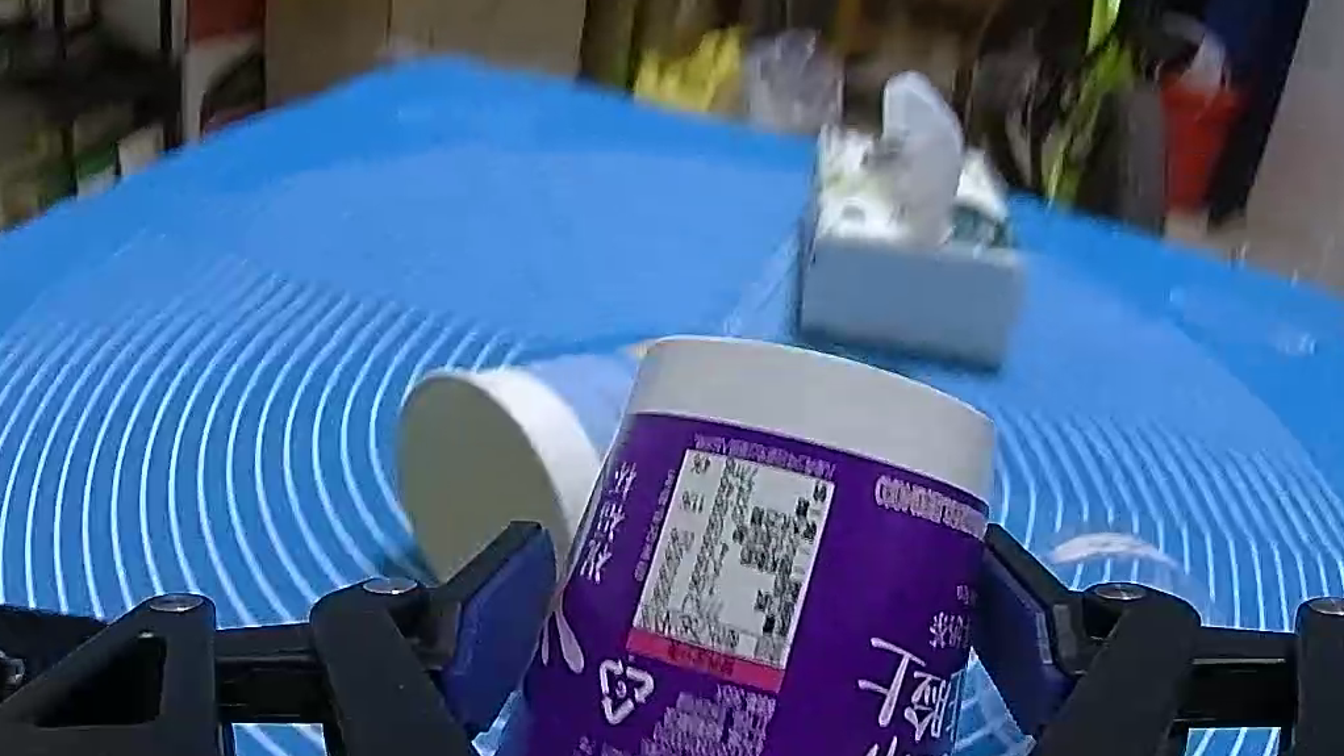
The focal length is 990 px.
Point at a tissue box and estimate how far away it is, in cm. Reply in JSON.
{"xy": [868, 289], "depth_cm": 39.9}
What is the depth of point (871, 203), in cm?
41.1
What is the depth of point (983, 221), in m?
0.411
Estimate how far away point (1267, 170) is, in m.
1.777
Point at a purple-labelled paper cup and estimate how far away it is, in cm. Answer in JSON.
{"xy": [766, 604], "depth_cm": 11.0}
